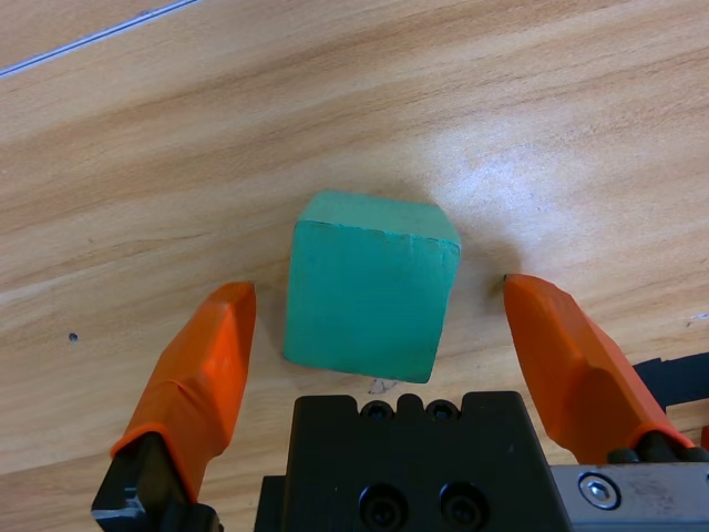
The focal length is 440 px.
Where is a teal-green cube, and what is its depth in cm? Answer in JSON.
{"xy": [368, 286], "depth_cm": 10.8}
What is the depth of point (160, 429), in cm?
8.1
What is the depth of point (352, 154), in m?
0.14
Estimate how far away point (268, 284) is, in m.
0.15
